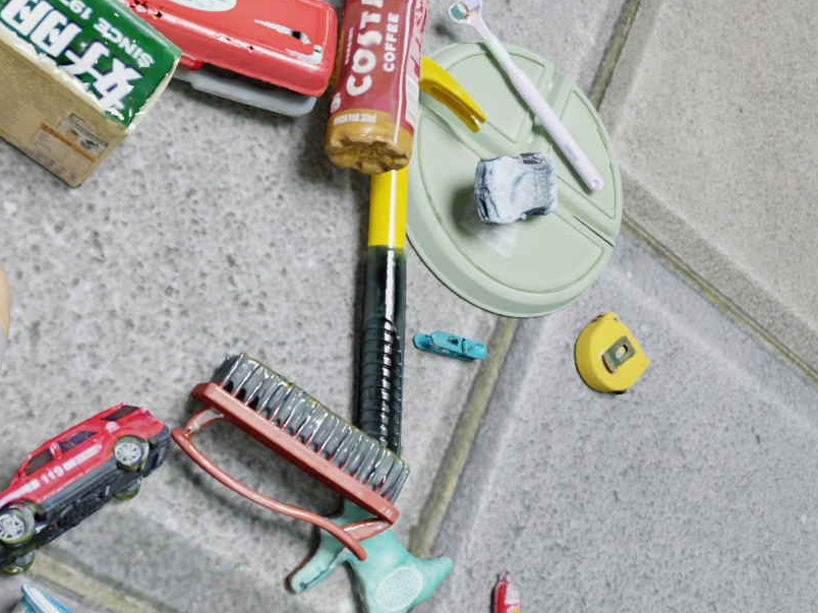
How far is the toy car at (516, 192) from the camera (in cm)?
67.6
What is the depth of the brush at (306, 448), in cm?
56.0
